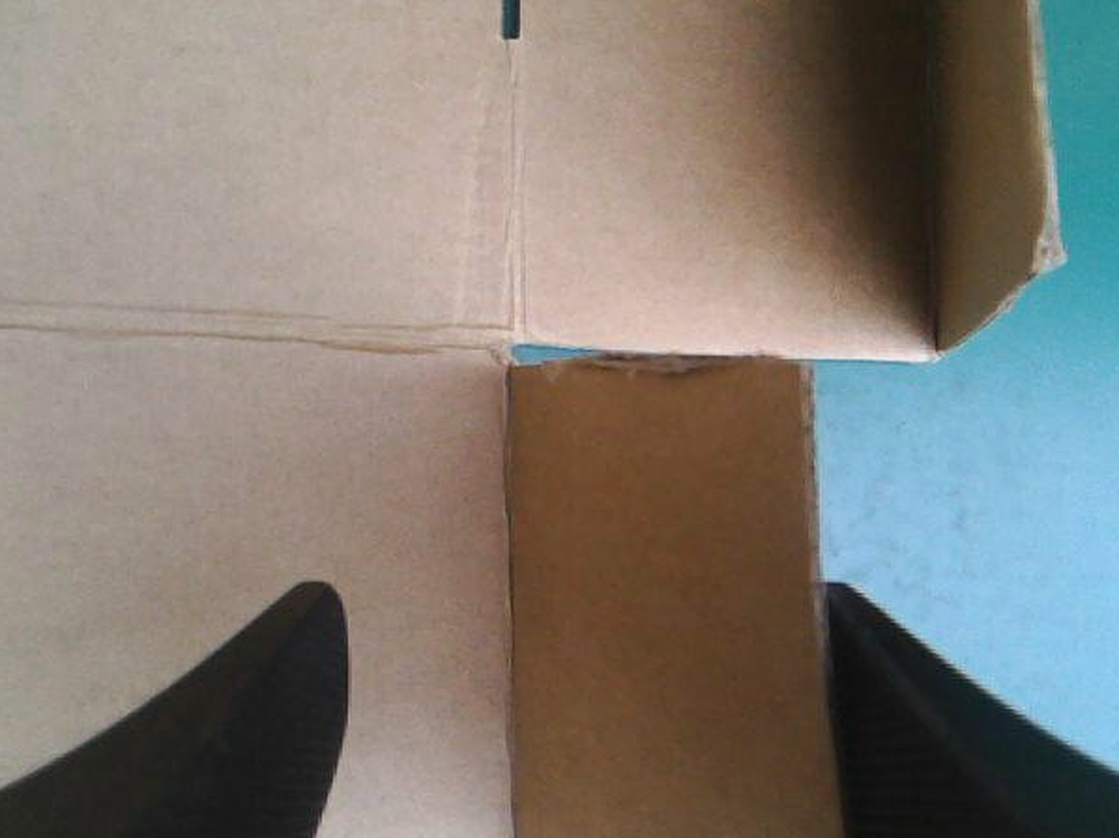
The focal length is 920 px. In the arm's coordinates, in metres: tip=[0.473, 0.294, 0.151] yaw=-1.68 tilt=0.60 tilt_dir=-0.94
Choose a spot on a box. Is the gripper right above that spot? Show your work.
Box: pixel (268, 234)
Spot straight below the gripper: (423, 579)
Offset right in the image ≈ -0.030 m
Offset up in the image ≈ 0.063 m
Image right, in the arm's axes = (cos(yaw), sin(yaw)) = (cos(-1.68), sin(-1.68)) = (-0.109, -0.994)
Image up, in the arm's axes = (-sin(yaw), cos(yaw)) = (0.994, -0.109)
Move = offset right × image right + offset up × image up = -0.030 × (-0.109, -0.994) + 0.063 × (0.994, -0.109) = (0.066, 0.023) m
Goal = tip + move = (0.473, 0.294) + (0.066, 0.023) = (0.539, 0.317) m
Length of the move = √(0.066² + 0.023²) = 0.070 m
Lined up (within 0.02 m)? 0.070 ≥ 0.02, so no
